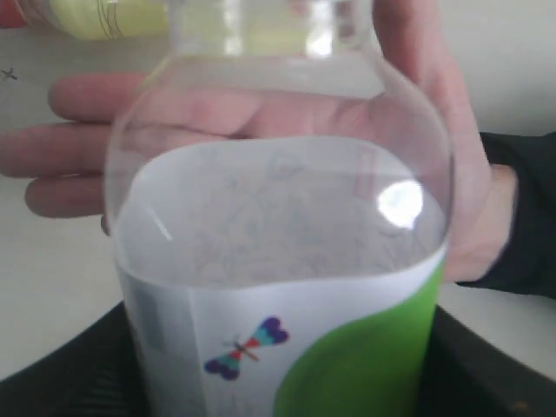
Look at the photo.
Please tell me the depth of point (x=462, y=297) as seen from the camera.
31.8 centimeters

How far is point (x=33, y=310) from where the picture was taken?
28.0 centimeters

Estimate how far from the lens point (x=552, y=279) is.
18.8 centimeters

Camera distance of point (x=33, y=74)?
25.8 centimeters

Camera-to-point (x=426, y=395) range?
9.0 centimeters

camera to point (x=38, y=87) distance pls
25.9 centimeters

